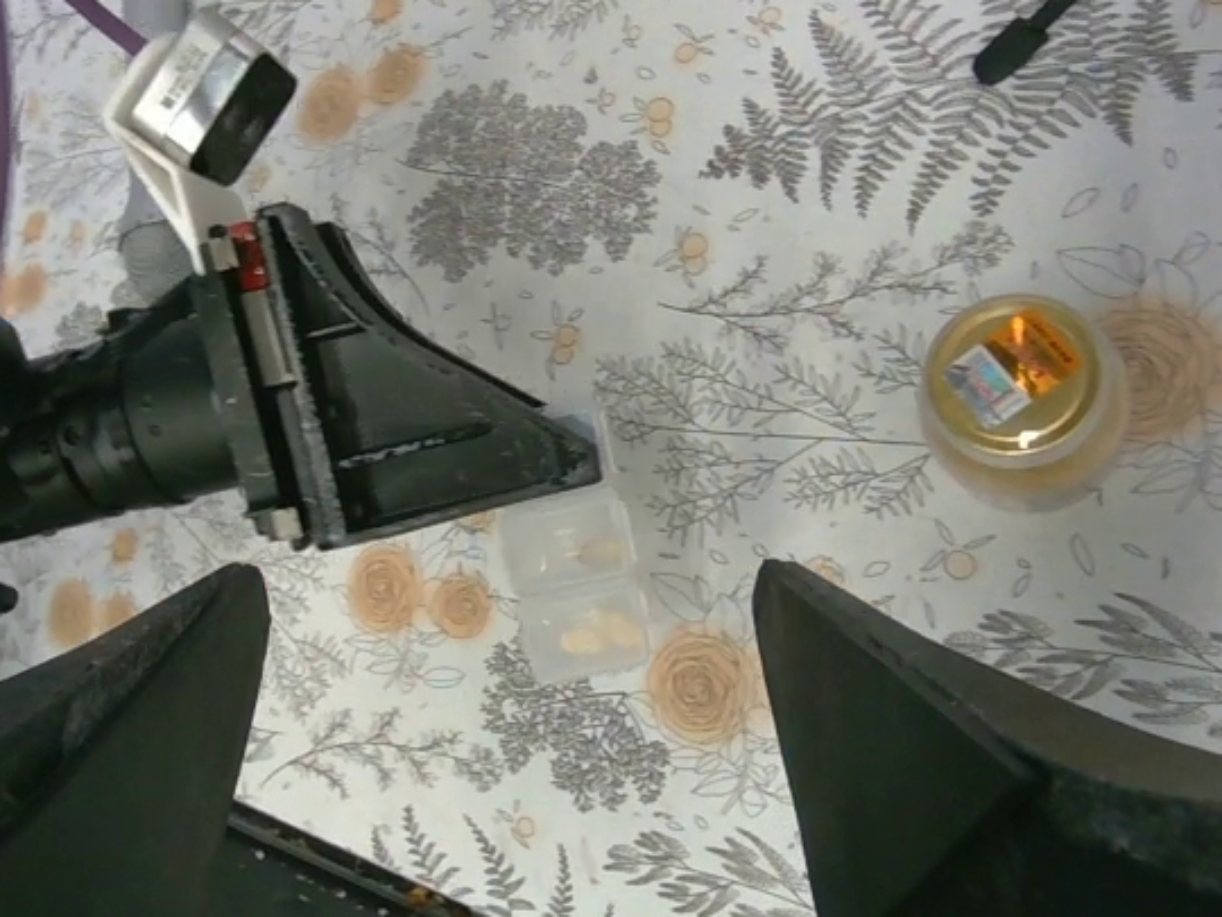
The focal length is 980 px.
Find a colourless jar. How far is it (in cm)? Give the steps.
Location: (1021, 388)
Endpoints: (919, 403), (1128, 403)
Span in pixels = 1128 - 919 = 209 px
True span ≈ 4.9 cm
Distance from the camera = focal length × true span / span in pixels = 980 × 4.9 / 209 = 23.0 cm
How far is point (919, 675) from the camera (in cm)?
9.7
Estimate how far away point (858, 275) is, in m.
0.34
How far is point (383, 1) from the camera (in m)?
0.47
